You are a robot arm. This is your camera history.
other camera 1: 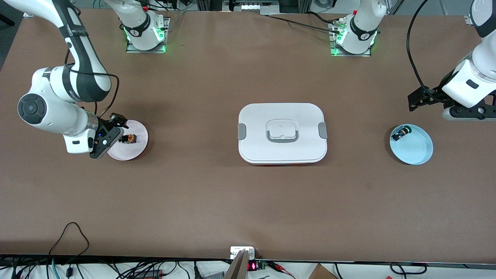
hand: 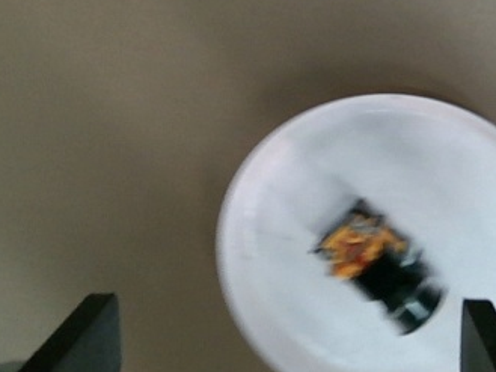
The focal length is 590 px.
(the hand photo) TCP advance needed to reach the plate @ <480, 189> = 142 millimeters
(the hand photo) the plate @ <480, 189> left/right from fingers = 89 millimeters to the right
